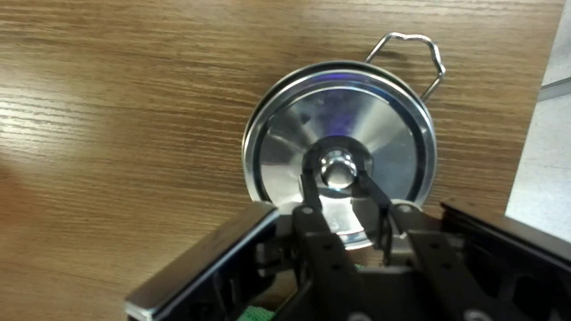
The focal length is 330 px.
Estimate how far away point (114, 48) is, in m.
0.207
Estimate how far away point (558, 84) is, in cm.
77.9
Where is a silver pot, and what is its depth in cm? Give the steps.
Position in the image: (340, 98)
Edge pixels: (249, 120), (431, 119)
Apparent size = √((431 - 249)² + (120 - 119)²) = 182 px
Real size ≈ 9.4 cm
Depth = focal length · real size / apparent size = 330 · 9.4 / 182 = 17.0 cm
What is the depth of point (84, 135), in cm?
22.6
